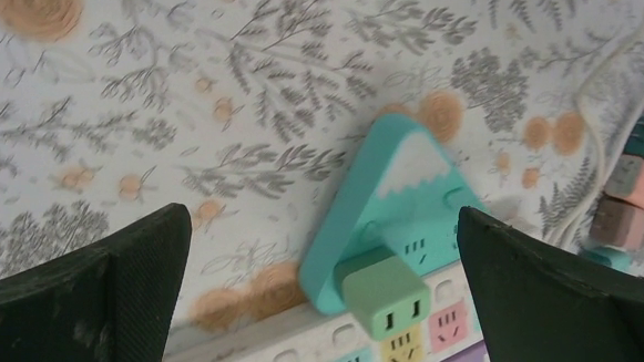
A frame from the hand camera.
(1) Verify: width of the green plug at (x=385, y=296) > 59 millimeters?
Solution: Nope
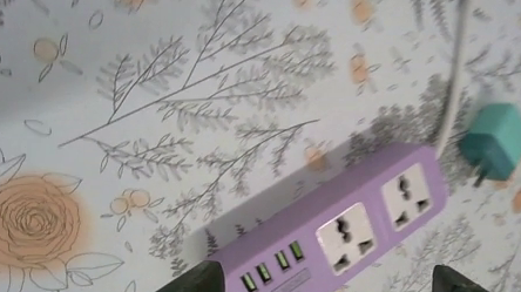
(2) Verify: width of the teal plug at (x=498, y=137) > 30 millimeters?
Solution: Yep
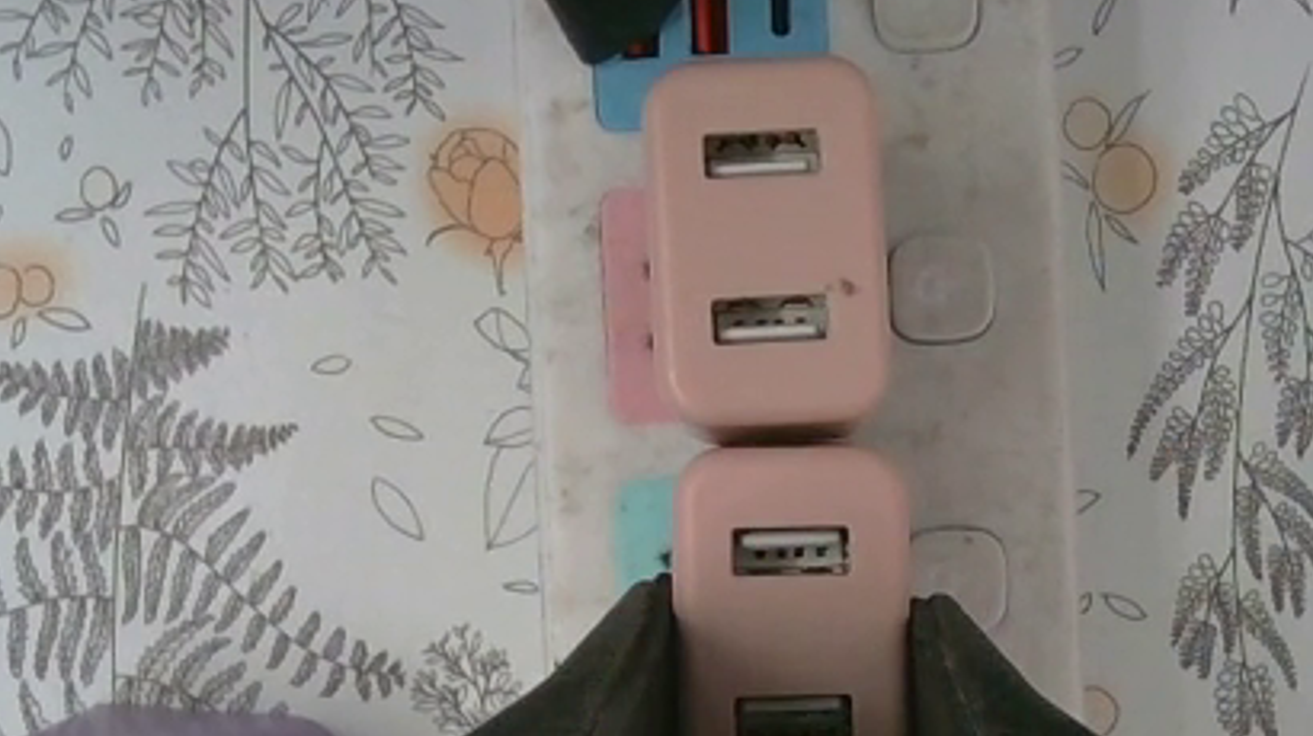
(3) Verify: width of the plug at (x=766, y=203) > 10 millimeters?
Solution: Yep
